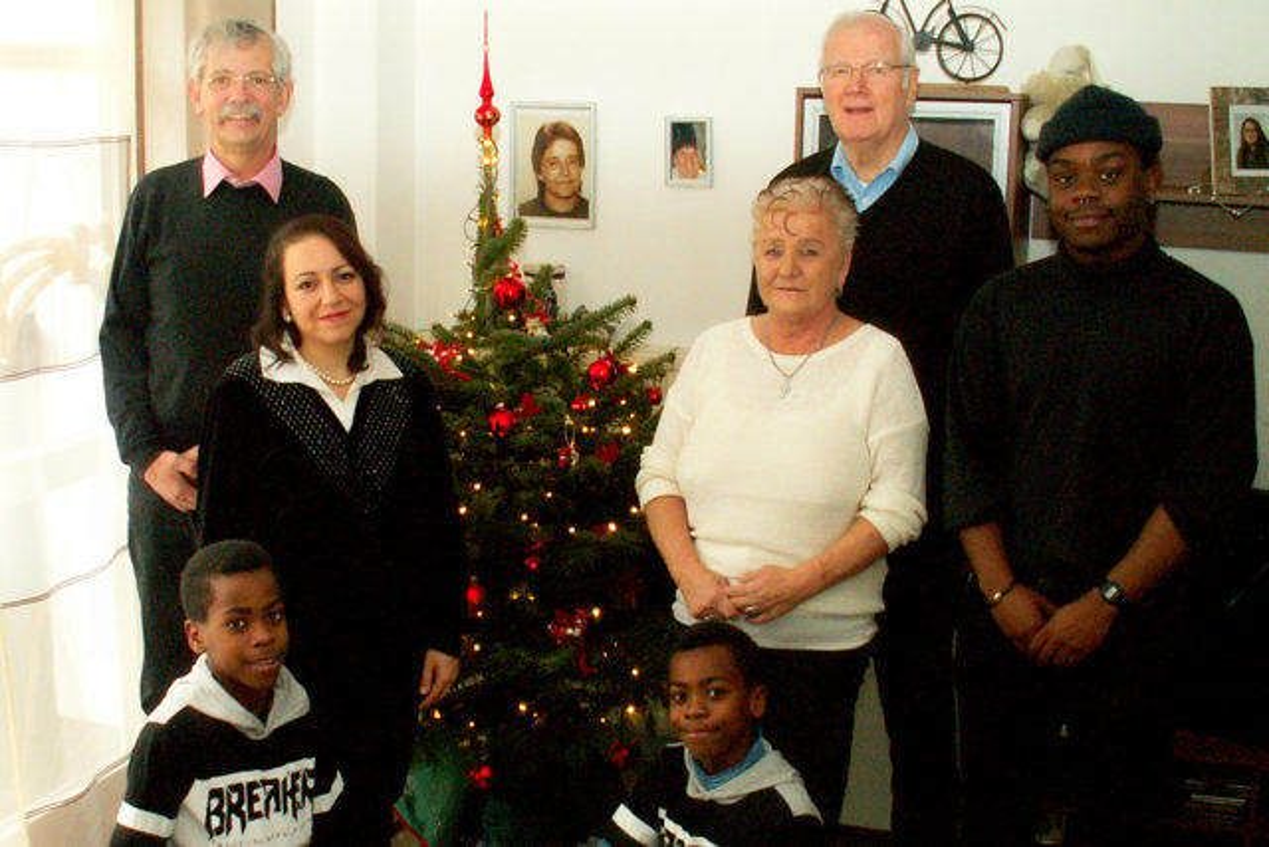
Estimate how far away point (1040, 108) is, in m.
3.31
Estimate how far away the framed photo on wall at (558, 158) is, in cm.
397.9
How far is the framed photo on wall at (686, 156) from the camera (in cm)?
388.7
